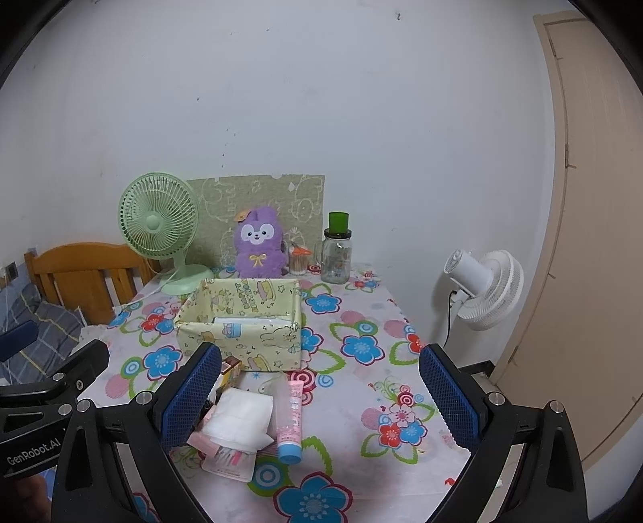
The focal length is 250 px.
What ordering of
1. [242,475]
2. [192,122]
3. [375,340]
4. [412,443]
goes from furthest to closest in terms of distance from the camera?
[192,122] → [375,340] → [412,443] → [242,475]

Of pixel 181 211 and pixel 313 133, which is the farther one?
pixel 313 133

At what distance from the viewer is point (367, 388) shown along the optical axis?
0.36m

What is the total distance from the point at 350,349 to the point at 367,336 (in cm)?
5.2

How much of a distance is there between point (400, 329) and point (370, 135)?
1.828 feet

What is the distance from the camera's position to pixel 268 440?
9.49 inches

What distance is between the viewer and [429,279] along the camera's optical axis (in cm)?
87.7

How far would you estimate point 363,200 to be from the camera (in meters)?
0.73

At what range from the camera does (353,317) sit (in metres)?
0.54

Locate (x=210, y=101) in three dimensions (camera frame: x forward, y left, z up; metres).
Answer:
(0.548, 0.323, 0.514)

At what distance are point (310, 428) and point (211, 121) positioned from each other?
78.3cm

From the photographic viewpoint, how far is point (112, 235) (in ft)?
2.17

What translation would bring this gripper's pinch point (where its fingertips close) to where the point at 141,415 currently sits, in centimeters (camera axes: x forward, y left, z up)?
(-7.6, 5.6, -0.7)

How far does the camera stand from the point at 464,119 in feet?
2.07

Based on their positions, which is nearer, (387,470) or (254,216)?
(387,470)

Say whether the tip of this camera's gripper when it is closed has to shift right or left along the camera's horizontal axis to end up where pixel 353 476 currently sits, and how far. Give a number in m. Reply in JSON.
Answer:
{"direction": "right", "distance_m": 0.039}

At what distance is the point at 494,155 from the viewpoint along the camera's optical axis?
688mm

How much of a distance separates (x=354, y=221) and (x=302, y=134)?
12.26 inches

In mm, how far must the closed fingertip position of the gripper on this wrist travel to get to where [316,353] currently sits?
319

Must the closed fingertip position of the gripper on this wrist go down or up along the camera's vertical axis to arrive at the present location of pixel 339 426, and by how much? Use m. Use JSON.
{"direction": "down", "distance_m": 0.168}

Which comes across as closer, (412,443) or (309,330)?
(412,443)

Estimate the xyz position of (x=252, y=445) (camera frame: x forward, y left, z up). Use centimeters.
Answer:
(22.7, 7.7, -19.4)

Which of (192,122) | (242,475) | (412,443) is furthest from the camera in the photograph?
(192,122)

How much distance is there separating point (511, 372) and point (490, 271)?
80.3 cm

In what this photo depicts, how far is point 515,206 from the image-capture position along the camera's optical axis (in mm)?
781

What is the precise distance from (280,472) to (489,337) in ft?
4.28

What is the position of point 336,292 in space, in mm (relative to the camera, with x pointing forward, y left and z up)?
(641, -44, -43)
